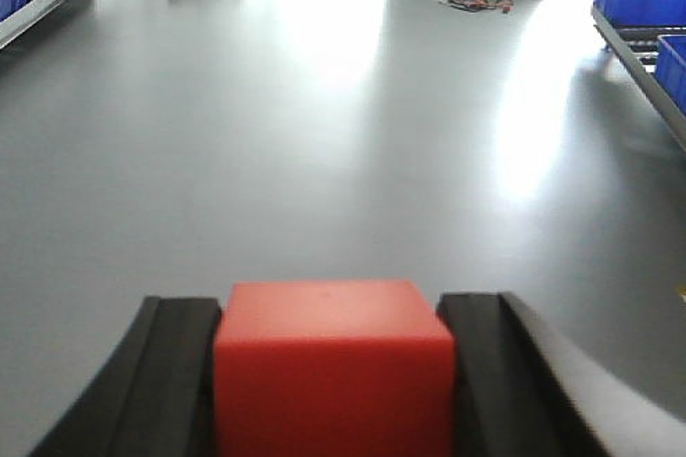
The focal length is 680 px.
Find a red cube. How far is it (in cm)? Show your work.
Location: (334, 378)
Endpoints: (215, 394), (451, 394)
Size in pixels = 451 - 215 = 236 px
True size ≈ 3.2 cm
Depth = focal length · true size / size in pixels = 680 · 3.2 / 236 = 9.2 cm
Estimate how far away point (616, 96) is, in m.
2.937
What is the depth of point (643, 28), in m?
3.097
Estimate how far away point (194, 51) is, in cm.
289.4
